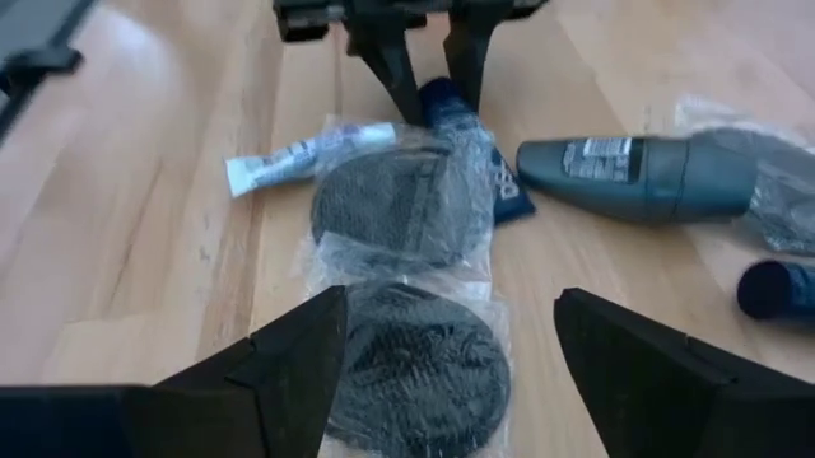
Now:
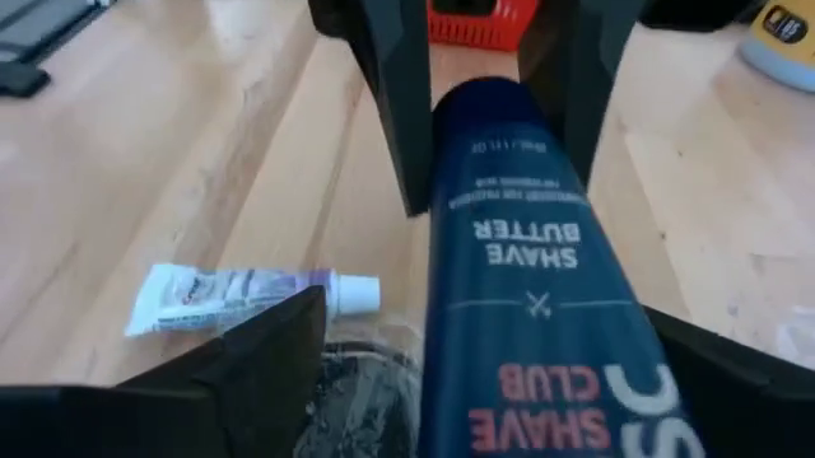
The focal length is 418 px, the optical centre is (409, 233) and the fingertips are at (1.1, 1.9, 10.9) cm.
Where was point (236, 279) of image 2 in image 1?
[293, 147]
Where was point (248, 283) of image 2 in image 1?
[305, 144]
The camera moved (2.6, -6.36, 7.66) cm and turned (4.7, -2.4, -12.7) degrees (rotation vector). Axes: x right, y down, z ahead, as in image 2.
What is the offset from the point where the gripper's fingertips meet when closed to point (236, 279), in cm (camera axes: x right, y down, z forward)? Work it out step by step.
Match in image 1: (293, 147)
Lens distortion: small
Without the rotation = (293, 147) rotated by (-4.7, 2.4, 12.7) degrees = (331, 162)
Shift in y = 162 - 279 = -117 px
Pixels from centre = 162 - 233 = -71 px
Depth = (focal length · move down - pixels from centre · move ahead) / shift = (418 · (-6.36) - (-71) · 7.66) / (-117) = (-2658.48 - (-543.86)) / (-117) = -2114.62 / (-117) = 18.1 cm
Right of the camera = (x - centre x) · depth / focal length = (236 - 409) · 18.1 / 418 = -7.5 cm
Down from the camera = (y - centre y) · depth / focal length = (279 - 233) · 18.1 / 418 = 2.0 cm
From the fingertips = (right, down, depth) - fingertips = (-7.5, 2.0, 18.1) - (1.1, 1.9, 10.9) = (-8.6, 0.1, 7.2) cm
Between the fingers? no
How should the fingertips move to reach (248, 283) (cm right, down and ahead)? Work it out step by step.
Match in image 1: (305, 144)
Lens distortion: small
Without the rotation = (305, 144) rotated by (-4.7, 2.4, 12.7) degrees = (343, 161)
Shift in y = 161 - 283 = -122 px
Pixels from centre = 161 - 233 = -72 px
Depth = (focal length · move down - pixels from centre · move ahead) / shift = (418 · (-6.36) - (-72) · 7.66) / (-122) = (-2658.48 - (-551.52)) / (-122) = -2106.96 / (-122) = 17.3 cm
Right of the camera = (x - centre x) · depth / focal length = (248 - 409) · 17.3 / 418 = -6.7 cm
Down from the camera = (y - centre y) · depth / focal length = (283 - 233) · 17.3 / 418 = 2.1 cm
From the fingertips = (right, down, depth) - fingertips = (-6.7, 2.1, 17.3) - (1.1, 1.9, 10.9) = (-7.8, 0.2, 6.4) cm
Between the fingers? no
